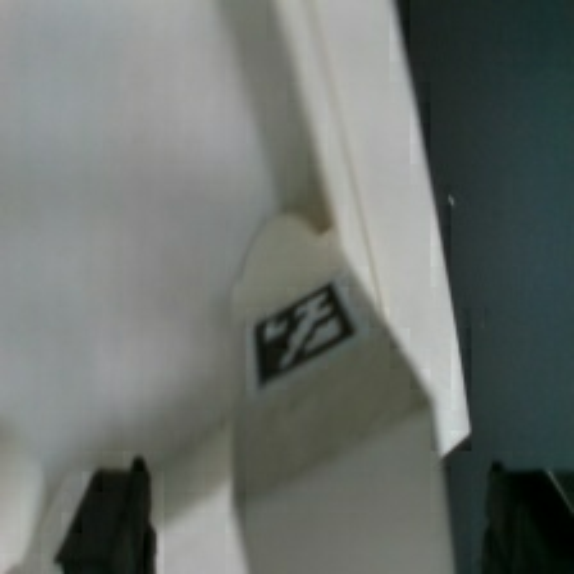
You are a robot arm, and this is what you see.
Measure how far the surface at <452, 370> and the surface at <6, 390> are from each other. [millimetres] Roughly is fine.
about 152 millimetres
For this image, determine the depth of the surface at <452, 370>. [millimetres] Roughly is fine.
about 132 millimetres
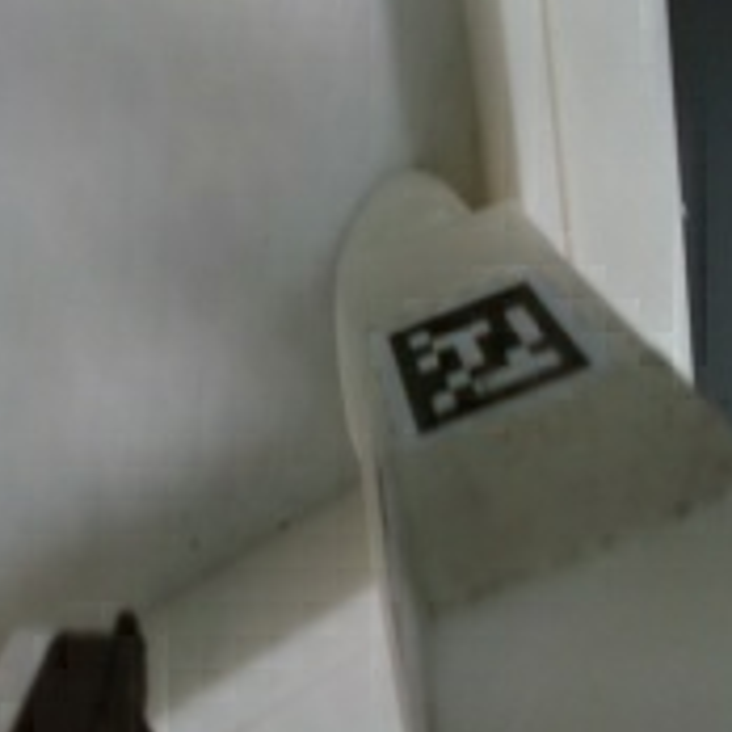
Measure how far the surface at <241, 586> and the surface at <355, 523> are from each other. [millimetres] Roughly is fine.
about 25 millimetres
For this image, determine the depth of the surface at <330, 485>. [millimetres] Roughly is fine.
about 147 millimetres
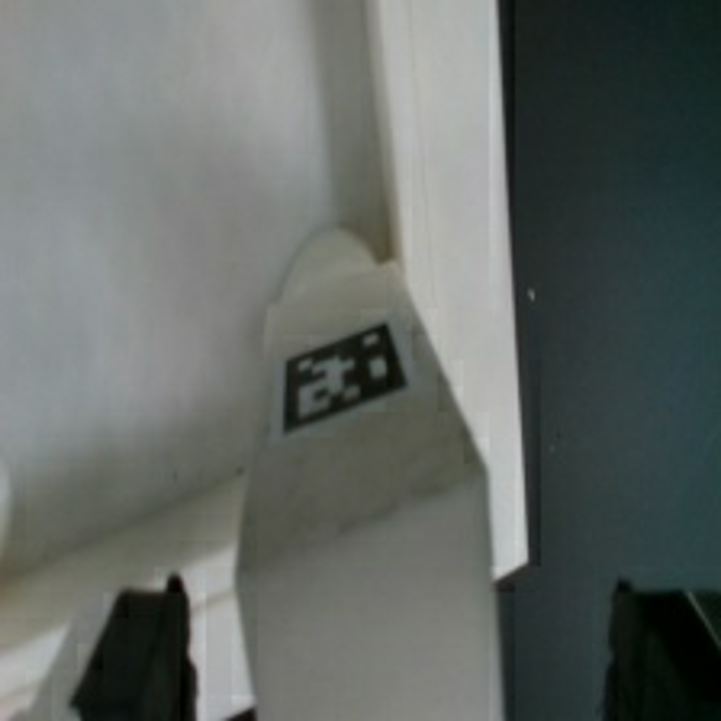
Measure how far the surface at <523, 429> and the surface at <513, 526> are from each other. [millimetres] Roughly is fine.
about 33 millimetres
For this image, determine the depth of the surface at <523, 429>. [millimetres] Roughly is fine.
about 172 millimetres
